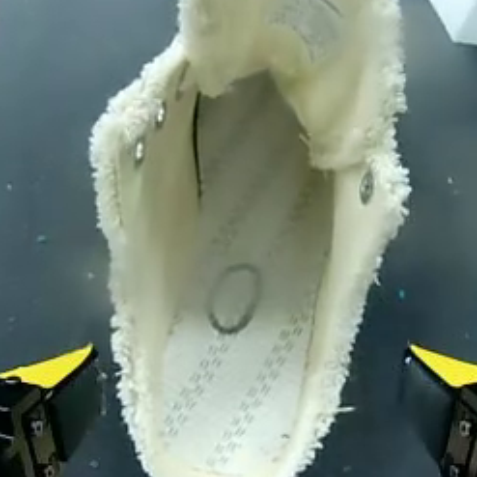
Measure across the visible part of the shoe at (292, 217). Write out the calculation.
Actual span ≈ 8.2 cm
Edges: (100, 228), (405, 212)
Span in the image = √((405 − 100)² + (228 − 212)²) = 305 px
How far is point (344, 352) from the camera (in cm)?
12.0
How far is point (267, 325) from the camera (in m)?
0.175
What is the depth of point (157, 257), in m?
0.143
